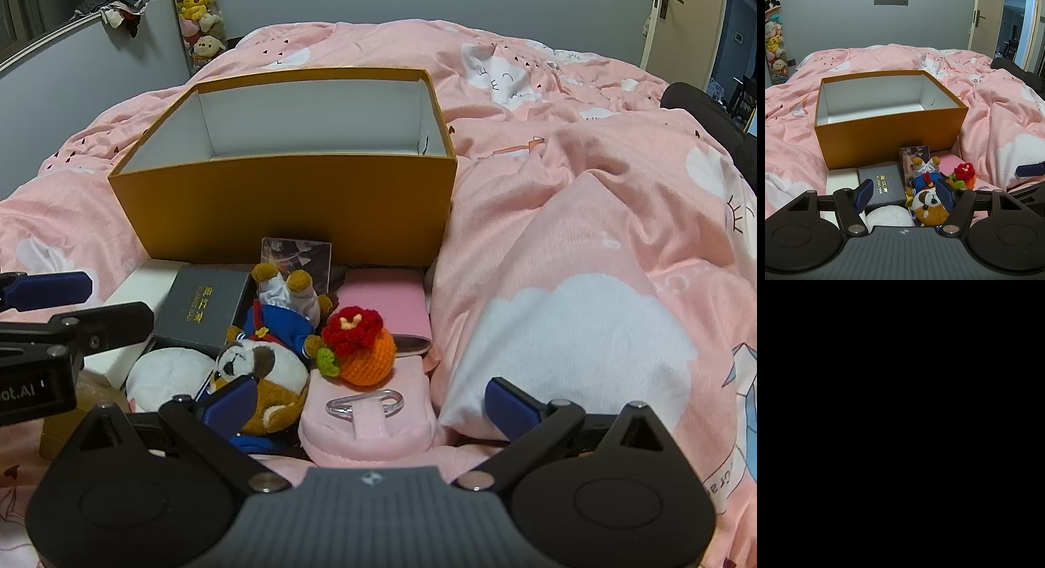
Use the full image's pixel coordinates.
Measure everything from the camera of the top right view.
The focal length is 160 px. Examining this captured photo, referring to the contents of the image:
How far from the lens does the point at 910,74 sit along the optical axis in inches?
17.54

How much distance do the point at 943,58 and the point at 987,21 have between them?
154.9 cm

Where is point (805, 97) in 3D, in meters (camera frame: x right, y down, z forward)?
(-0.329, -0.143, 0.450)

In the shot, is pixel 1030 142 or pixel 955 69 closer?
pixel 1030 142

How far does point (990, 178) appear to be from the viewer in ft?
0.883

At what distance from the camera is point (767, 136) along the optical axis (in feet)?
0.811

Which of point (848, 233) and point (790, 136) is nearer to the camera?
point (848, 233)

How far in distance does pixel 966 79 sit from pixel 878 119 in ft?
1.674

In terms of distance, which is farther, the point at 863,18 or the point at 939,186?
the point at 863,18

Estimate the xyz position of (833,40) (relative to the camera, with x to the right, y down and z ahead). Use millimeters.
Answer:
(-882, -1234, 1568)

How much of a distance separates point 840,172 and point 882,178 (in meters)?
0.083

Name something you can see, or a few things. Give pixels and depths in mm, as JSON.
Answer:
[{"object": "white flat box", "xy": [841, 181], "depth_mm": 263}, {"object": "white round plush", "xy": [888, 217], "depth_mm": 212}, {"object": "rumpled pink duvet", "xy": [1011, 112], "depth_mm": 326}, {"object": "dark card box", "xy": [914, 153], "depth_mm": 307}, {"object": "red flower", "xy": [963, 174], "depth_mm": 245}, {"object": "grey gift box", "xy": [882, 185], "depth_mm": 266}]

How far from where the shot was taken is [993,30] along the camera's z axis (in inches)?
66.73

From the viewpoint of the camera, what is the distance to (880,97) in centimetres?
46.5

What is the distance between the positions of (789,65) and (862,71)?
1.812 meters

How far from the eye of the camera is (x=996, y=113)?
33.5 centimetres

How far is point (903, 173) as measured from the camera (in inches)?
11.75

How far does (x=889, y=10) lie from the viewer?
1497 millimetres
